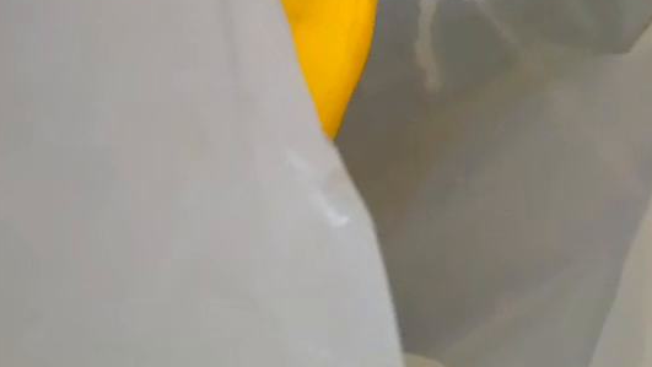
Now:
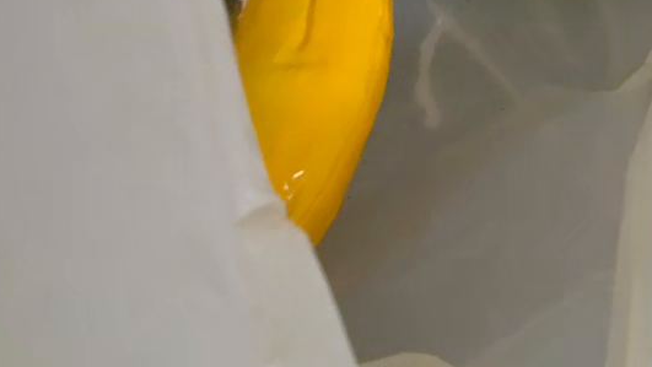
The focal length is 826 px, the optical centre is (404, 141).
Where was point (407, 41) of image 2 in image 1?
out of view
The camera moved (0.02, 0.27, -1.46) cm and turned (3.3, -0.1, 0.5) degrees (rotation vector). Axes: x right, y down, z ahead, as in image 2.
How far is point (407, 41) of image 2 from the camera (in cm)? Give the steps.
Match in image 1: out of view, so can't triangulate
Depth ~ 16.1 cm
